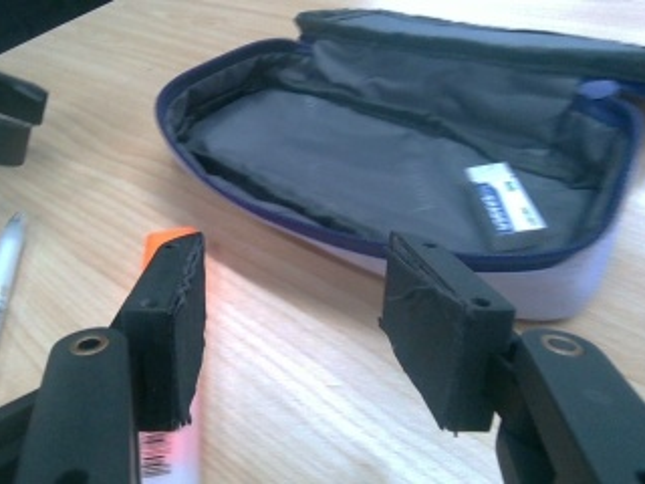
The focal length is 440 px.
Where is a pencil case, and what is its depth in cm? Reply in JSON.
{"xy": [396, 150], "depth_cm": 22.9}
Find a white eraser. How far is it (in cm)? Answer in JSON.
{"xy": [506, 204], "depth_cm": 18.0}
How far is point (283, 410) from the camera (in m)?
0.154
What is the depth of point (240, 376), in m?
0.165
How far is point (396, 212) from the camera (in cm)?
19.9
